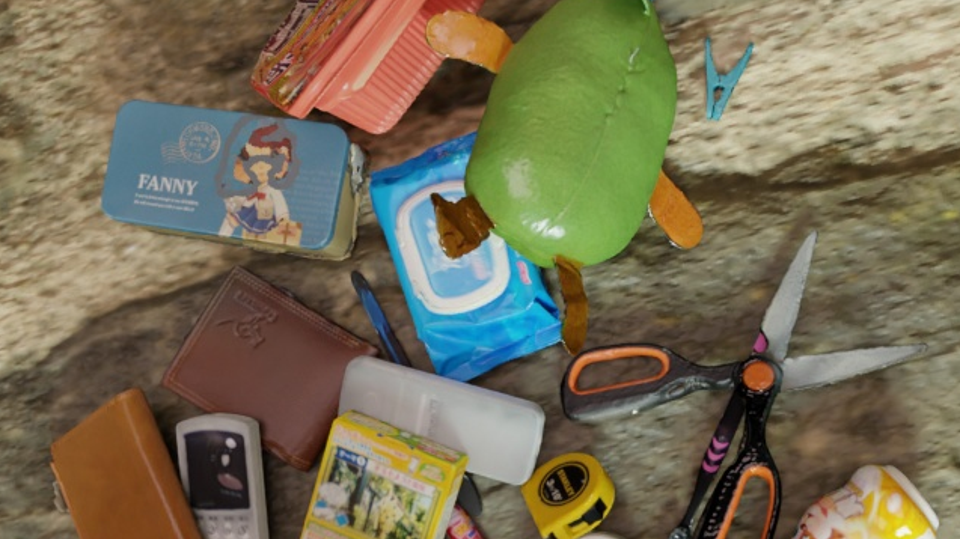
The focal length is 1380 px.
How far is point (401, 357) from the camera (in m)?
0.922
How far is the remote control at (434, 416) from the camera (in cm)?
89.6
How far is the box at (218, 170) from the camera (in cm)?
94.4
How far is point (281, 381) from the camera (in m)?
0.927
